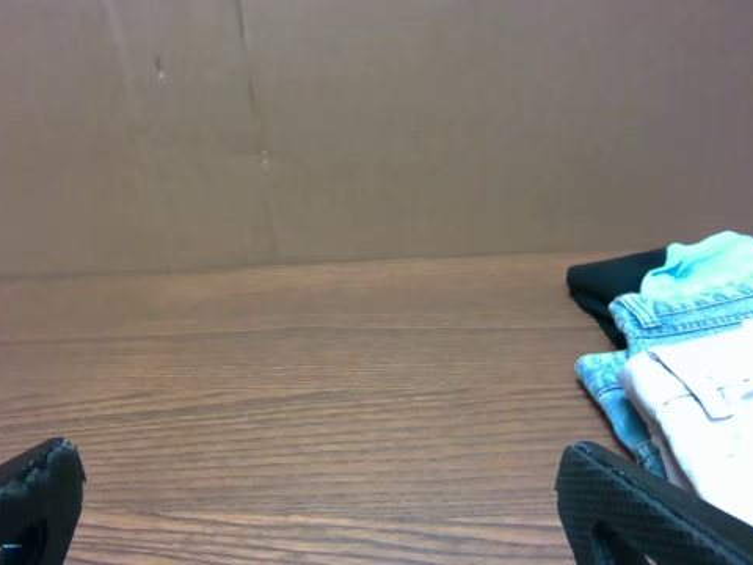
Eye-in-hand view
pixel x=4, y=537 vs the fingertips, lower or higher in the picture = lower
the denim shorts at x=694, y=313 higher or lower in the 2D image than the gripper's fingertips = higher
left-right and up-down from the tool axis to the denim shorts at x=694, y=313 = right 27 cm / down 10 cm
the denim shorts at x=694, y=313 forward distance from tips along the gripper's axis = 25 cm
